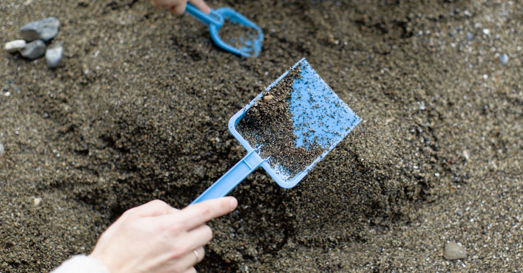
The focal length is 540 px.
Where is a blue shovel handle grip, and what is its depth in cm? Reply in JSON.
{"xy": [232, 177], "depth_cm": 57.1}
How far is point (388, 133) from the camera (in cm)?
65.7
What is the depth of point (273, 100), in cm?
59.6
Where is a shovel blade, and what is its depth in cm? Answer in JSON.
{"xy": [305, 124], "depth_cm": 60.1}
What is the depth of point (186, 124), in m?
0.655
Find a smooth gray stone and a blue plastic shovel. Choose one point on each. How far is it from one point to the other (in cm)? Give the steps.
Smooth gray stone: pixel (41, 30), depth ≈ 73.1 cm
Blue plastic shovel: pixel (307, 129), depth ≈ 59.9 cm
Gap across the image ≈ 37.6 cm
Depth gap = 73.1 - 59.9 = 13.2 cm
Straight-line distance = √(gap across the image² + depth gap²) = √(37.6² + 13.2²) = 39.8 cm
